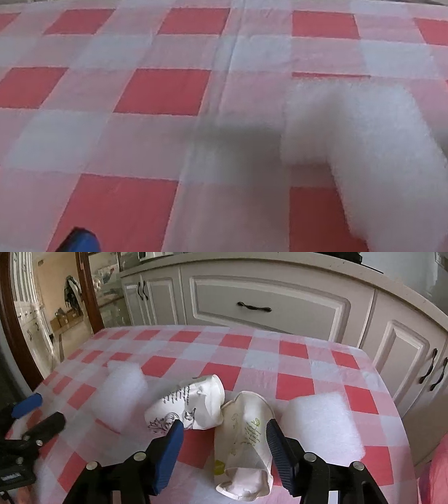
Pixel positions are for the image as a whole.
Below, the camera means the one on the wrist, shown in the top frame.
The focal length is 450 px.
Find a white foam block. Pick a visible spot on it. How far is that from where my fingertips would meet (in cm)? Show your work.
Where the fingertips would meet: at (284, 223), depth ≈ 13.1 cm
White foam block: at (360, 166), depth ≈ 17.4 cm
Ahead = object depth − fingertip depth = 17.4 − 13.1 = 4.3 cm
Right of the fingertips ≈ 3.0 cm
Down from the fingertips ≈ -1.1 cm
Straight-line distance = √(ahead² + right² + down²) = √(4.3² + 3.0² + (-1.1)²) = 5.4 cm
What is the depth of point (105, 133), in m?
0.25
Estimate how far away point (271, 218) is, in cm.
20.9
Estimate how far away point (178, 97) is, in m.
0.29
